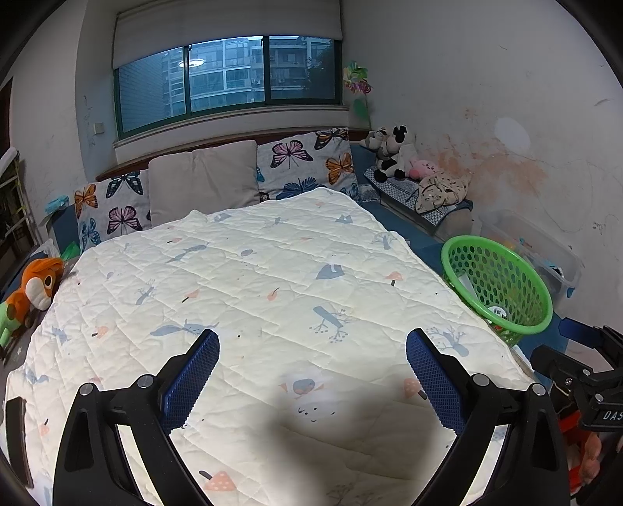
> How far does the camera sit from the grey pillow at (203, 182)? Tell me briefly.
I'd say 103.1cm.
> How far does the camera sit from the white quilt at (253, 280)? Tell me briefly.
I'd say 35.5cm.
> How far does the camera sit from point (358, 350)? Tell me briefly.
I'd say 25.2cm.
